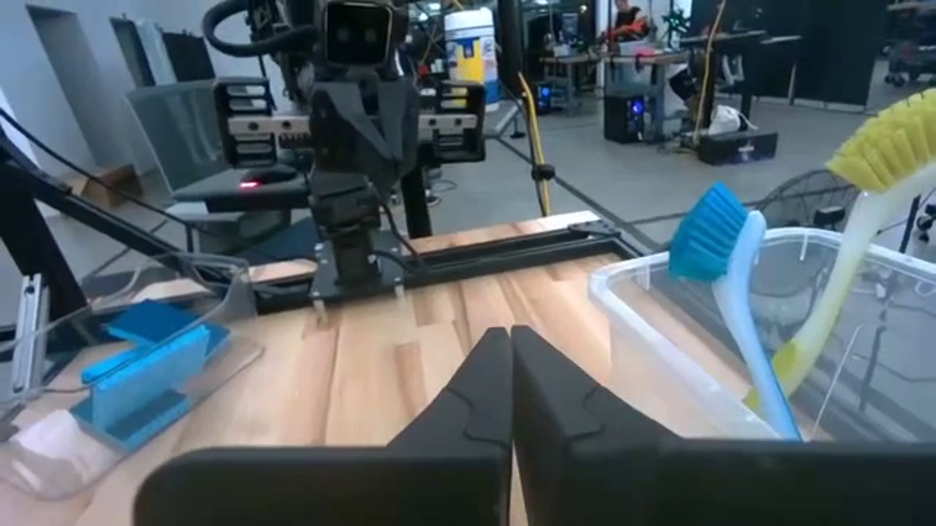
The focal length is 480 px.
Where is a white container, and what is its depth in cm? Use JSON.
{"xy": [470, 24], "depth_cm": 99.8}
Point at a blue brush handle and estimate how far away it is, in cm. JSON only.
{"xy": [733, 285], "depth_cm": 28.7}
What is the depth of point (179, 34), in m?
4.99
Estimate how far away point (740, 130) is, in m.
3.86
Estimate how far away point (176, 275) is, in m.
0.62
